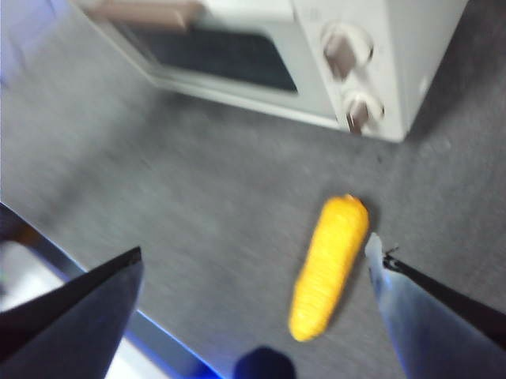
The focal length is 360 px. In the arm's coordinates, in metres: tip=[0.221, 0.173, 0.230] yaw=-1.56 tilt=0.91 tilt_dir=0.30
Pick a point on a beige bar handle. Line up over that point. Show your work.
Beige bar handle: pixel (176, 16)
Spot straight below the gripper: (341, 328)
Error right in the picture ≈ -0.076 m
Error up in the picture ≈ 0.203 m
Picture right, in the arm's axes = (cos(yaw), sin(yaw)) = (cos(-1.56), sin(-1.56)) = (0.011, -1.000)
Picture up, in the arm's axes = (-sin(yaw), cos(yaw)) = (1.000, 0.011)
Move = error right × picture right + error up × picture up = -0.076 × (0.011, -1.000) + 0.203 × (1.000, 0.011) = (0.202, 0.078) m
Goal = tip + move = (0.221, 0.173) + (0.202, 0.078) = (0.423, 0.251) m
Length of the move = √(0.202² + 0.078²) = 0.217 m
Lined up before moving (within 0.02 m)? 0.217 ≥ 0.02, so no
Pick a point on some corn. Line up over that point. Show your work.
Corn: pixel (343, 223)
Spot straight below the gripper: (341, 328)
Error right in the picture ≈ 0.015 m
Error up in the picture ≈ 0.087 m
Picture right, in the arm's axes = (cos(yaw), sin(yaw)) = (cos(-1.56), sin(-1.56)) = (0.011, -1.000)
Picture up, in the arm's axes = (-sin(yaw), cos(yaw)) = (1.000, 0.011)
Move = error right × picture right + error up × picture up = 0.015 × (0.011, -1.000) + 0.087 × (1.000, 0.011) = (0.087, -0.014) m
Goal = tip + move = (0.221, 0.173) + (0.087, -0.014) = (0.308, 0.159) m
Length of the move = √(0.087² + (-0.014)²) = 0.088 m
Lined up before moving (within 0.02 m)? 0.088 ≥ 0.02, so no
